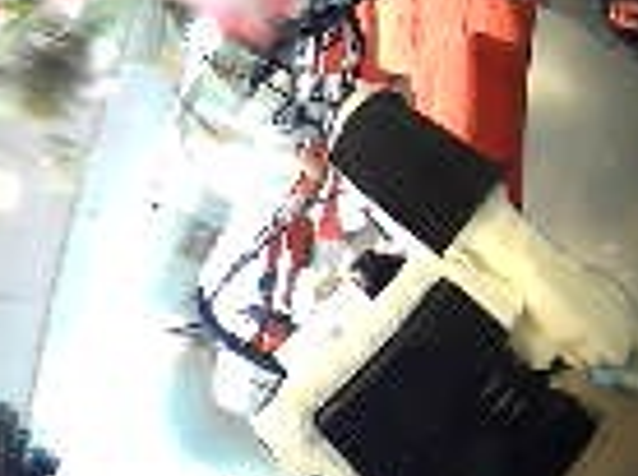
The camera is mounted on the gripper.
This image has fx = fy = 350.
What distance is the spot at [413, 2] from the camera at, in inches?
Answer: The depth is 70.6 in.
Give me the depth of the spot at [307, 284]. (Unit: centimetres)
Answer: Maybe 145.1 cm.
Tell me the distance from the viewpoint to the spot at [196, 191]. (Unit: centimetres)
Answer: Its depth is about 36.4 cm.
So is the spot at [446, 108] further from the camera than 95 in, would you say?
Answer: no
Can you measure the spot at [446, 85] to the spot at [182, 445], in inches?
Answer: It comes to 45.0 in.
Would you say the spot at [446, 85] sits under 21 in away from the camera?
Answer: no
